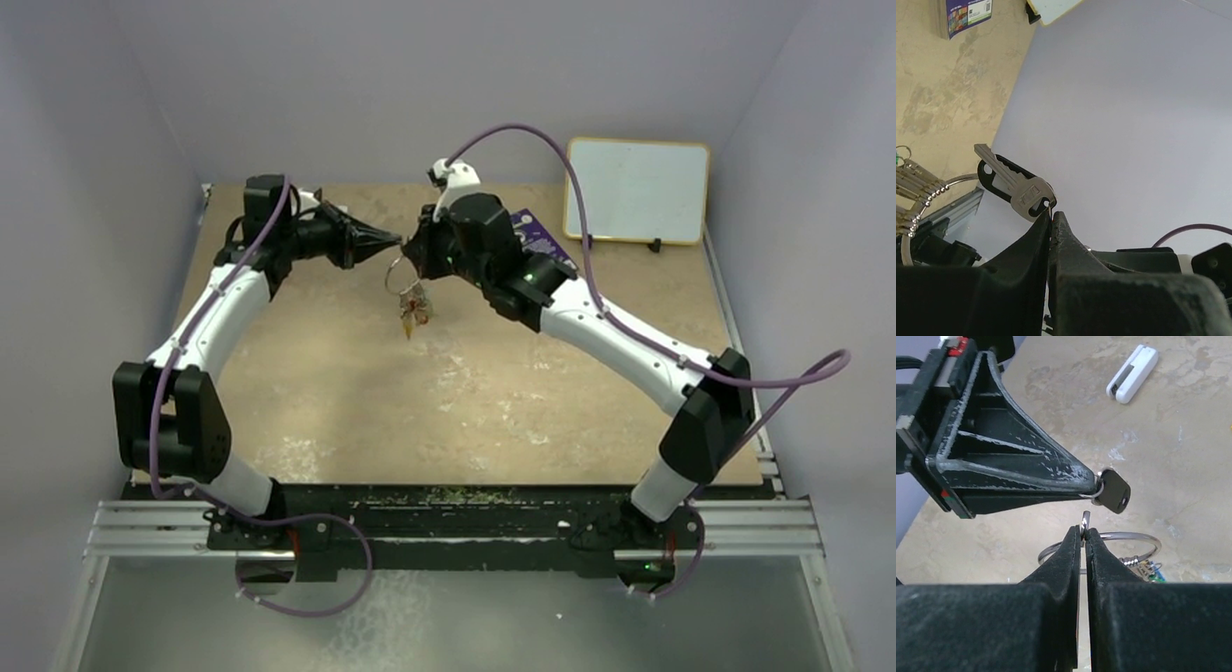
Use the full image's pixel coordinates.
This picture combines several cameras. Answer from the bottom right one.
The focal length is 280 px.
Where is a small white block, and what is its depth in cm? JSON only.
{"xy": [1132, 374], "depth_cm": 46.7}
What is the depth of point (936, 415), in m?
0.159
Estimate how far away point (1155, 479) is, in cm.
43.2
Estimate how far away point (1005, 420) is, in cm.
17.6
